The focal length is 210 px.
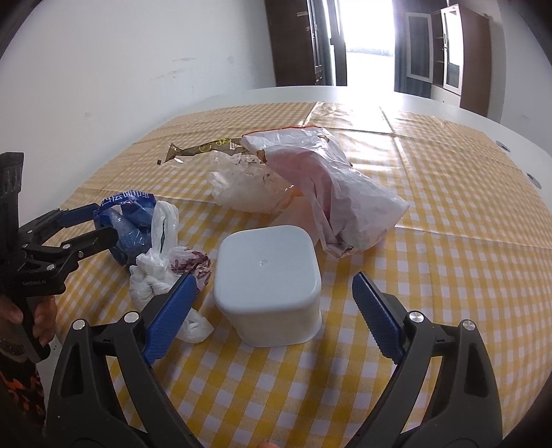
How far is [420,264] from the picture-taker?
151 mm

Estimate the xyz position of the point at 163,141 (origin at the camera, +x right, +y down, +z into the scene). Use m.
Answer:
(-0.309, -0.214, 0.505)

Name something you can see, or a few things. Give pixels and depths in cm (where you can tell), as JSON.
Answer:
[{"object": "knotted white bag", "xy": [162, 272], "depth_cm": 12.5}, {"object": "gold snack wrapper", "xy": [204, 148], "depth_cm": 21.2}, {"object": "pink-and-white plastic bag", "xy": [328, 193], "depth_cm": 12.9}, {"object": "clear bag", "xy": [248, 186]}, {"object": "upturned white plastic tub", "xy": [266, 272], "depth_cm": 10.2}]

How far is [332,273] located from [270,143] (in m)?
0.121

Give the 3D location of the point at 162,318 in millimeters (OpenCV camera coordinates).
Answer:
(-48, 43, 74)

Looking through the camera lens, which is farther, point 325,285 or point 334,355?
point 325,285

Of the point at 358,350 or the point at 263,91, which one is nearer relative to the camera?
the point at 358,350

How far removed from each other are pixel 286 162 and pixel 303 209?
0.185 feet

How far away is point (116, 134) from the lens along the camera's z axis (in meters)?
0.606

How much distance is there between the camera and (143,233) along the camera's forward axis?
6.32 inches

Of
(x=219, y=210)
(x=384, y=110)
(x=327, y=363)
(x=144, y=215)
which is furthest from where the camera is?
(x=384, y=110)

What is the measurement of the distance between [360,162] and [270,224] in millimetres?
174

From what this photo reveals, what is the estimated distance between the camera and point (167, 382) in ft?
0.337

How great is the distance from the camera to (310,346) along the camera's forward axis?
4.76 inches

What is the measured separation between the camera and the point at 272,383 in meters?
0.104

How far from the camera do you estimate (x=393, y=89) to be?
8.249 ft

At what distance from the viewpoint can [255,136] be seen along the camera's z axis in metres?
0.195

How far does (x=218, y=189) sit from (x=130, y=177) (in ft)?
0.972
